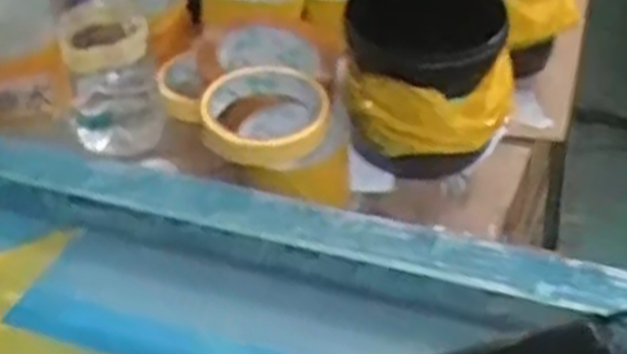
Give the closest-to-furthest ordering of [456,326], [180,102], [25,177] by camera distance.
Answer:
[456,326] → [25,177] → [180,102]

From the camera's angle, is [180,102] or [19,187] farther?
[180,102]

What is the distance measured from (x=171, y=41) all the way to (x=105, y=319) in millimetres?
320

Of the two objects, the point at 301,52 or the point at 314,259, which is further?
the point at 301,52

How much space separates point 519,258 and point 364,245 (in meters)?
0.097

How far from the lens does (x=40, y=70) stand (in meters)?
0.766

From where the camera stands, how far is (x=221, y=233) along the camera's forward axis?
64.4cm

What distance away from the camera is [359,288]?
0.615m

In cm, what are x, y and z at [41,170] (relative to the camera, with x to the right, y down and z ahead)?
(-18.1, -0.4, 68.7)

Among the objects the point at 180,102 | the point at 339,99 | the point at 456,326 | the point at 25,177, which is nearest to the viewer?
the point at 456,326

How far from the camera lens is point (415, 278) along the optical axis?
59.7cm

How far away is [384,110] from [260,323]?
0.611 feet

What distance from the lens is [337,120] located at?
0.768 meters

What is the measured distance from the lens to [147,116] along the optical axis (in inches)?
32.25

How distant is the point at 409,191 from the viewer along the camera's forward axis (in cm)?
73.8

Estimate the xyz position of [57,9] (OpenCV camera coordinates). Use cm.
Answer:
(-18.9, -12.3, 76.3)

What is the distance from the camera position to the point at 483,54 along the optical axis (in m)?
0.721

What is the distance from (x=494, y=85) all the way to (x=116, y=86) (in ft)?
1.051

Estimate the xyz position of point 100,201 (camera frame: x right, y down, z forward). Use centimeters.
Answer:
(-14.0, 1.7, 67.4)

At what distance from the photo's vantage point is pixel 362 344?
0.592 metres

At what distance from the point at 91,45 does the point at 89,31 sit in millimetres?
24

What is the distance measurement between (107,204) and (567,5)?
0.394 m

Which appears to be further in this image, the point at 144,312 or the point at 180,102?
the point at 180,102
